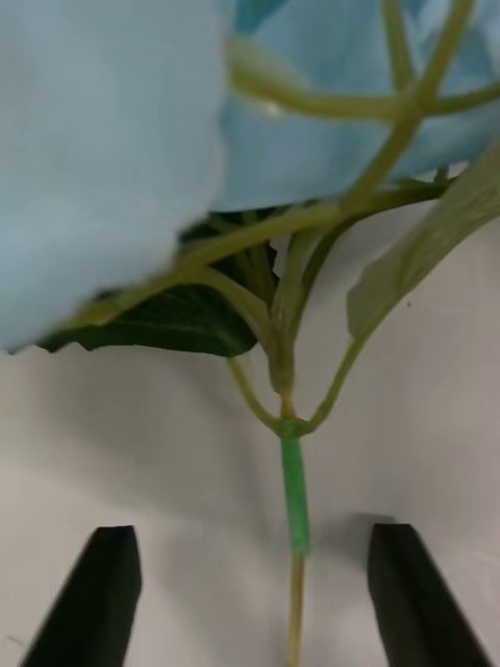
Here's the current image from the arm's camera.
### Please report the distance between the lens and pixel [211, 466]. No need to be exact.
Around 11 centimeters.

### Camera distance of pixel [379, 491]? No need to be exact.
Around 10 centimeters.

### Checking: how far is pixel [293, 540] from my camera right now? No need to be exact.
Around 11 centimeters.

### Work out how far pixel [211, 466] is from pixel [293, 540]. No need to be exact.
Around 3 centimeters.

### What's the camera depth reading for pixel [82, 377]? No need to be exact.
Around 12 centimeters.

